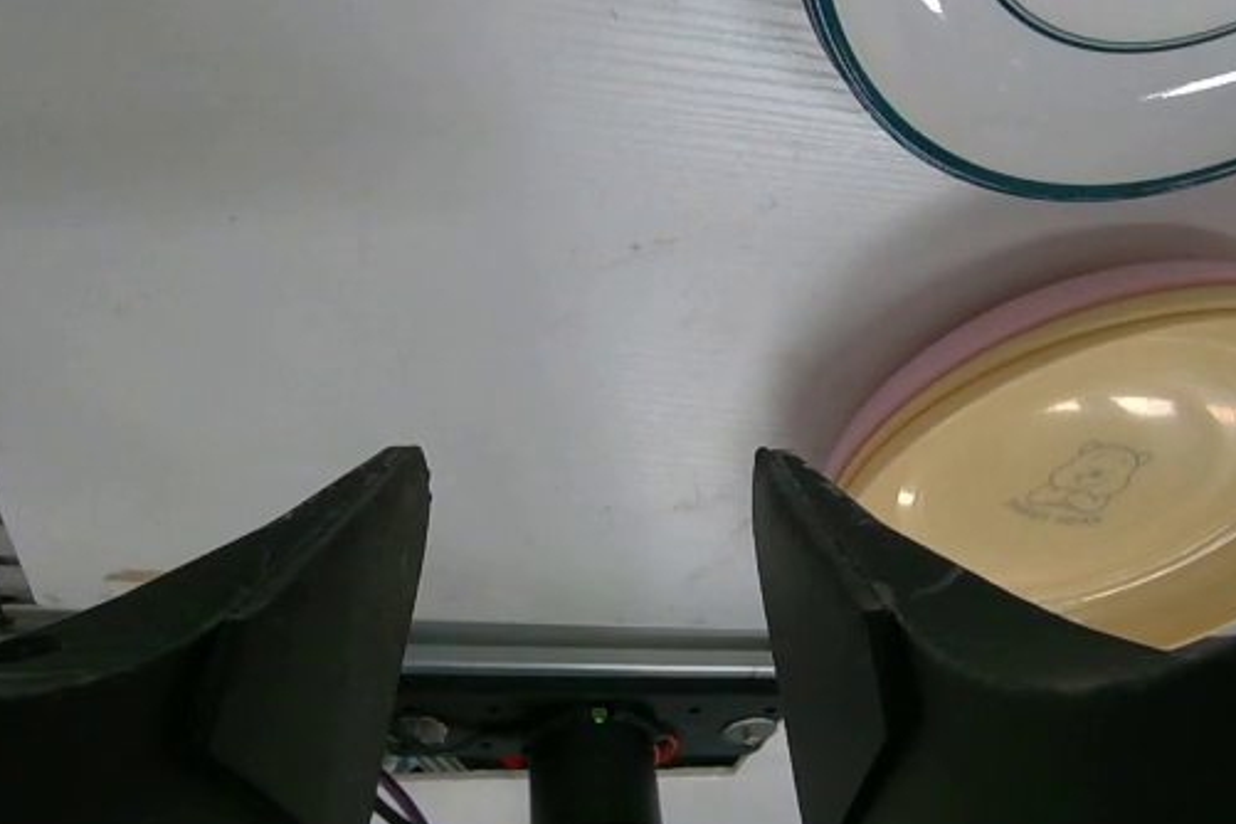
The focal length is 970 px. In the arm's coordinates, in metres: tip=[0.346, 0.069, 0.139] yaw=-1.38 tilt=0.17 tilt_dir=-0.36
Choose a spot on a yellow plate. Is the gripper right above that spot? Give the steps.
Yellow plate: pixel (1148, 477)
Spot straight below the gripper: (552, 88)
Offset right in the picture ≈ 0.215 m
Offset up in the picture ≈ -0.165 m
Picture right, in the arm's axes = (cos(yaw), sin(yaw)) = (cos(-1.38), sin(-1.38)) = (0.190, -0.982)
Picture up, in the arm's axes = (-sin(yaw), cos(yaw)) = (0.982, 0.190)
Move = offset right × picture right + offset up × picture up = 0.215 × (0.190, -0.982) + (-0.165) × (0.982, 0.190) = (-0.121, -0.242) m
Goal = tip + move = (0.346, 0.069) + (-0.121, -0.242) = (0.225, -0.173) m
Length of the move = √((-0.121)² + (-0.242)²) = 0.271 m
Lined up (within 0.02 m)? 0.271 ≥ 0.02, so no
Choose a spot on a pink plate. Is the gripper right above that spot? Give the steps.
Pink plate: pixel (1071, 297)
Spot straight below the gripper: (552, 88)
Offset right in the picture ≈ 0.148 m
Offset up in the picture ≈ -0.064 m
Picture right, in the arm's axes = (cos(yaw), sin(yaw)) = (cos(-1.38), sin(-1.38)) = (0.190, -0.982)
Picture up, in the arm's axes = (-sin(yaw), cos(yaw)) = (0.982, 0.190)
Move = offset right × picture right + offset up × picture up = 0.148 × (0.190, -0.982) + (-0.064) × (0.982, 0.190) = (-0.035, -0.157) m
Goal = tip + move = (0.346, 0.069) + (-0.035, -0.157) = (0.311, -0.088) m
Length of the move = √((-0.035)² + (-0.157)²) = 0.161 m
Lined up (within 0.02 m)? 0.161 ≥ 0.02, so no
